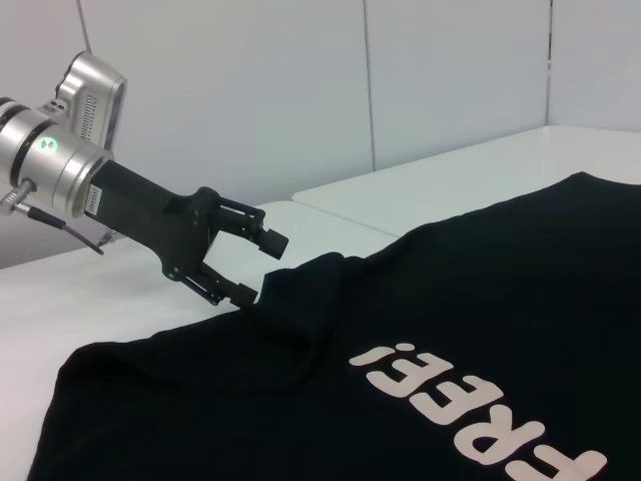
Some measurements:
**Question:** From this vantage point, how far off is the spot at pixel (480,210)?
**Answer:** 72.8 centimeters

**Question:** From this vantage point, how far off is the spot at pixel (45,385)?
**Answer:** 45.1 centimeters

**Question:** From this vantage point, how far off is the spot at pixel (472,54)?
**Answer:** 105.4 centimeters

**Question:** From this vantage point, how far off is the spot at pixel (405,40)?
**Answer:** 97.6 centimeters

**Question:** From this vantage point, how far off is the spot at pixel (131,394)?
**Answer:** 41.0 centimeters

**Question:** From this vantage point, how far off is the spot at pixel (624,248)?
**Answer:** 57.7 centimeters

